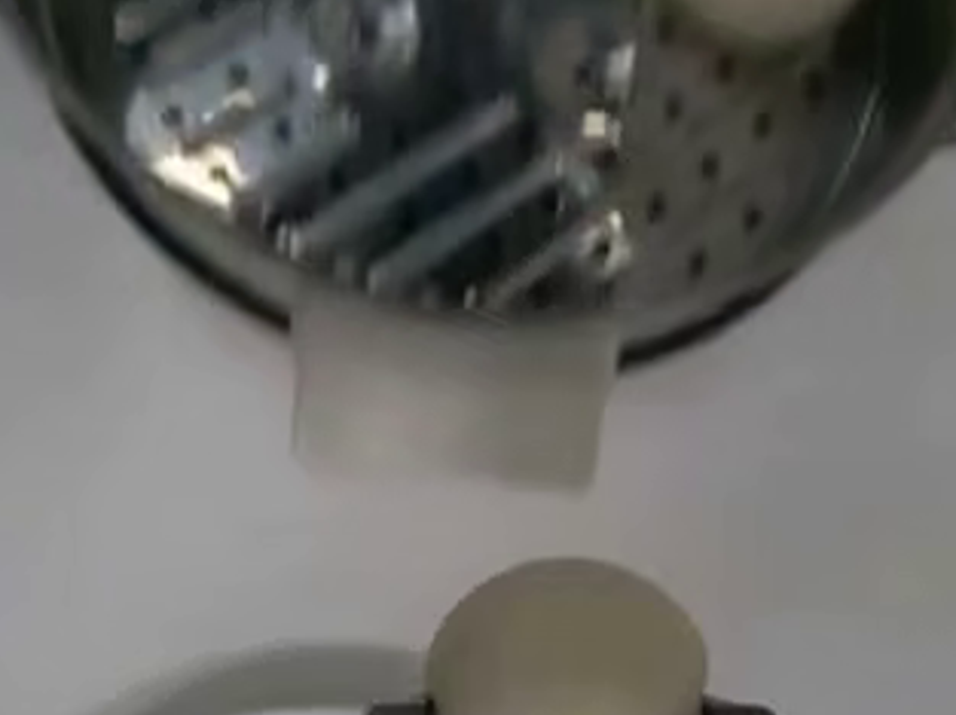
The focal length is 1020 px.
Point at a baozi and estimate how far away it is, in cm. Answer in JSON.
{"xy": [563, 682], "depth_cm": 22.2}
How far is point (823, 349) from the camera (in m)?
0.477
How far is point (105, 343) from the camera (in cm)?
44.3
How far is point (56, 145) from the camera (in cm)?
45.1
